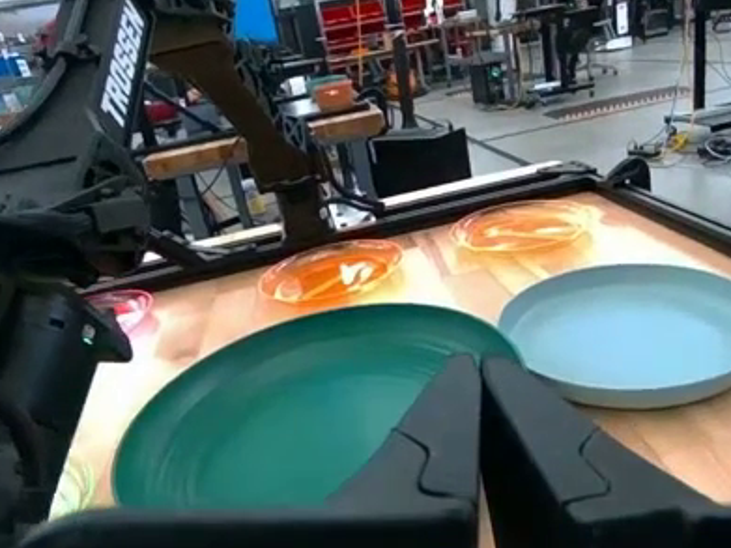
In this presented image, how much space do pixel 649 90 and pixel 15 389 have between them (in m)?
5.334

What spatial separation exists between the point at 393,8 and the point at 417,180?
2.669 meters

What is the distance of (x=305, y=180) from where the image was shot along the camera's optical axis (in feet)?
2.351

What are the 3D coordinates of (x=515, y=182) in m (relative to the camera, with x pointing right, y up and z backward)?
(0.205, 0.125, -0.820)

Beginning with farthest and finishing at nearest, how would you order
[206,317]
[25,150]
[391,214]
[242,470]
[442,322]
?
1. [391,214]
2. [206,317]
3. [442,322]
4. [242,470]
5. [25,150]

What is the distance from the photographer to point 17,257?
0.239m

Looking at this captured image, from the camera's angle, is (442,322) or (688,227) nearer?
(442,322)

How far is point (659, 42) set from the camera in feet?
16.733

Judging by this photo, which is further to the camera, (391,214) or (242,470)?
(391,214)

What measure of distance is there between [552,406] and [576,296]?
17.66 inches

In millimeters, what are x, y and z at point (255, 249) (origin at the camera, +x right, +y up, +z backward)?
(-133, 29, -759)

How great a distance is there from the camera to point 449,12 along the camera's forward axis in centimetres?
483.1

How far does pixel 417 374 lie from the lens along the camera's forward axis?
43.2 cm

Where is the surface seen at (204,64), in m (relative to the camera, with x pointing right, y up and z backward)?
(-0.129, 0.170, -0.508)

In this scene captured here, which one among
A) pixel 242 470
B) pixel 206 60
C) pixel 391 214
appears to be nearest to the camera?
pixel 242 470

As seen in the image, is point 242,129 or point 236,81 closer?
point 236,81

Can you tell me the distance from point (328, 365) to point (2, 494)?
28.6cm

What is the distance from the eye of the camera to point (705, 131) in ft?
12.486

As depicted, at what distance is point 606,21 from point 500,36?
0.892 meters

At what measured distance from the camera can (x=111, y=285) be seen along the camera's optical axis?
75.8 centimetres

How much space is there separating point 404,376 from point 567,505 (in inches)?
14.94

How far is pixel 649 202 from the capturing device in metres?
0.640

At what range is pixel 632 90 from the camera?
4.812 metres
